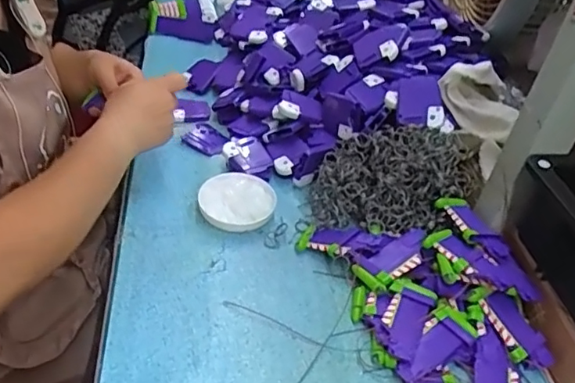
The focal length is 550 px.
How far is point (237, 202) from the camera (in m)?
0.65
